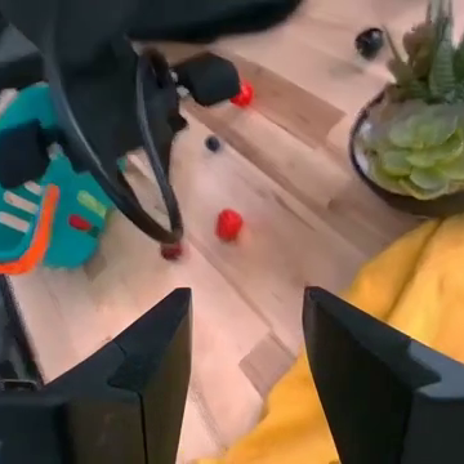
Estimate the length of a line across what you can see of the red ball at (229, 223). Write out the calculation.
Actual span ≈ 2.8 cm
Edge pixels: (224, 240), (233, 211)
Apparent span = √((233 − 224)² + (240 − 211)²) = 30 px
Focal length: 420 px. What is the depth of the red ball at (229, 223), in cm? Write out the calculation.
Depth = focal length × actual span ÷ apparent span = 420 × 2.8 ÷ 30 = 39.2 cm
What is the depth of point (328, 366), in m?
0.087
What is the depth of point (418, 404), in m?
0.056
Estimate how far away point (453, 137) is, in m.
0.235
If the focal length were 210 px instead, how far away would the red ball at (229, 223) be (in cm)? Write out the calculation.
Depth = focal length × actual span ÷ apparent span = 210 × 2.8 ÷ 30 = 19.6 cm
